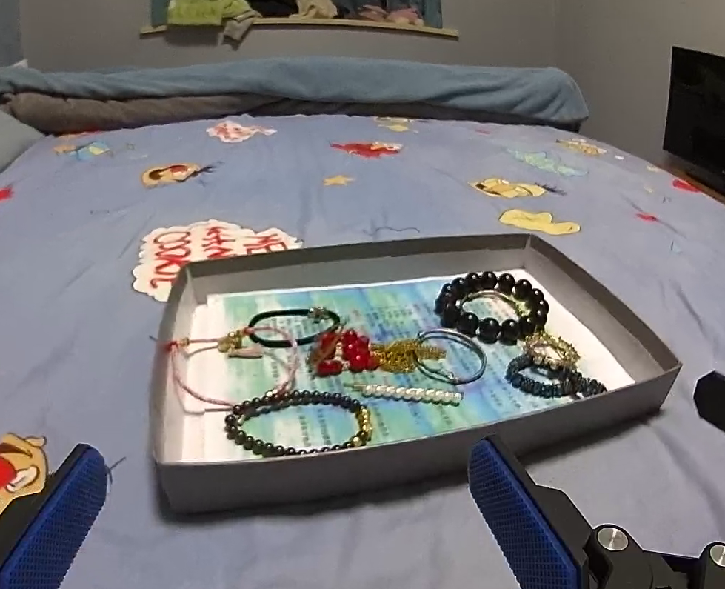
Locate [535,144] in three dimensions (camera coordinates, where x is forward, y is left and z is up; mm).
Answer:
(929, -393, 330)

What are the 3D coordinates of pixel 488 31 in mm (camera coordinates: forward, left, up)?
(2128, -733, 1417)

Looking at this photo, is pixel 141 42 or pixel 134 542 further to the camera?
pixel 141 42

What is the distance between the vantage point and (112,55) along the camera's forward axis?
1.781m

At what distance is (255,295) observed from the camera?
33.2 cm

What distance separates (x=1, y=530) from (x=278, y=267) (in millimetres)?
283

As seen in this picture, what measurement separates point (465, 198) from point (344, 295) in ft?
0.953

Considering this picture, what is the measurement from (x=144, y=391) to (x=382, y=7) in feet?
9.490

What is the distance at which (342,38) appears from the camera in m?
2.042

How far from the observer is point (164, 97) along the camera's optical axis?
98.4 cm

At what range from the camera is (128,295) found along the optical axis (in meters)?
0.324

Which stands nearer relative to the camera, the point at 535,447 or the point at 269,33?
the point at 535,447

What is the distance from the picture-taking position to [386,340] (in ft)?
0.972

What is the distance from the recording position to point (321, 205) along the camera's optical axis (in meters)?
0.516

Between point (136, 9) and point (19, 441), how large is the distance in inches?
90.17

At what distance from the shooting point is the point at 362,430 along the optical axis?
21.9cm

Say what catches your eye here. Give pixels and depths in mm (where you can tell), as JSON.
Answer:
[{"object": "big black bead bracelet", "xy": [492, 308]}, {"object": "pearl strand", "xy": [410, 393]}, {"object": "folded blanket", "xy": [274, 86], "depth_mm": 1058}, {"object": "pink cord bracelet", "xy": [215, 371]}, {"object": "dark bead bracelet", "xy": [295, 423]}, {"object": "silver bangle", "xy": [451, 353]}]

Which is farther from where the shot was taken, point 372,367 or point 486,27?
point 486,27
